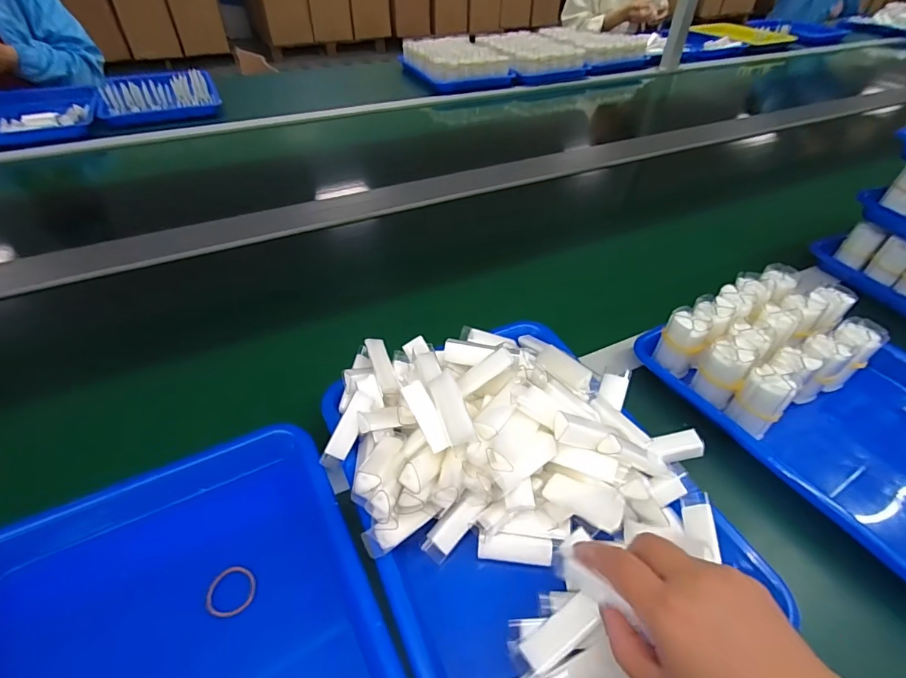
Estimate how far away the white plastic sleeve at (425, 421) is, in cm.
34.6
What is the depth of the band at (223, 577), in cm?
32.8
